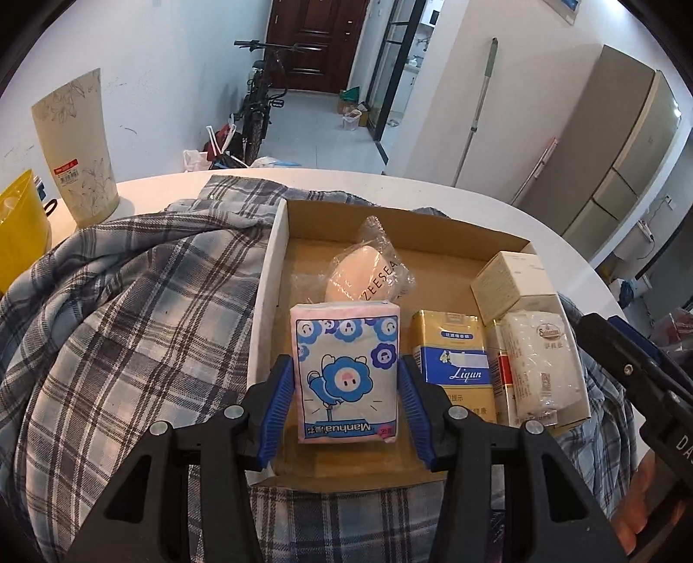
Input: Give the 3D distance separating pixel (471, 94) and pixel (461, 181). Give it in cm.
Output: 55.0 cm
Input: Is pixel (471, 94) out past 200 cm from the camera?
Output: no
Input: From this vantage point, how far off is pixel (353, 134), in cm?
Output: 217.3 cm
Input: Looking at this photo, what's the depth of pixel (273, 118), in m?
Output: 2.139 m
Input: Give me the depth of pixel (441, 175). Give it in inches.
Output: 52.7 in
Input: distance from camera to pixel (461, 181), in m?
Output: 1.372 m
